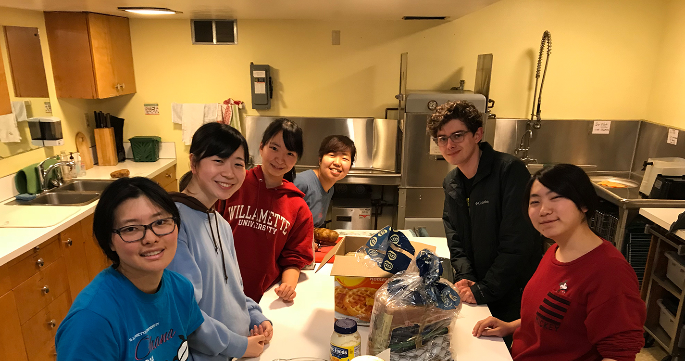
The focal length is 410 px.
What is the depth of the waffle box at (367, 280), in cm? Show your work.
Edges: (335, 319), (435, 246)
Physical span ≈ 38.5 cm
Apparent span = √((435 - 335)² + (319 - 246)²) = 124 px
Distance from the camera = focal length × physical span / apparent span = 410 × 38.5 / 124 = 127.3 cm
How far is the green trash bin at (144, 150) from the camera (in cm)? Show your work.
Edges: (128, 140), (160, 140)
Physical span ≈ 29.5 cm
Apparent span = 160 - 128 = 32 px
Distance from the camera = focal length × physical span / apparent span = 410 × 29.5 / 32 = 378.0 cm
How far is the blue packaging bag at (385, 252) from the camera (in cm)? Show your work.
Edges: (369, 238), (409, 264)
Physical span ≈ 14.5 cm
Apparent span = √((409 - 369)² + (264 - 238)²) = 48 px
Distance from the camera = focal length × physical span / apparent span = 410 × 14.5 / 48 = 123.9 cm
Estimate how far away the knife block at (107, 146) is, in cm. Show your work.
Edges: (103, 127), (108, 165)
Physical span ≈ 33.5 cm
Apparent span = √((108 - 103)² + (165 - 127)²) = 38 px
Distance from the camera = focal length × physical span / apparent span = 410 × 33.5 / 38 = 361.4 cm
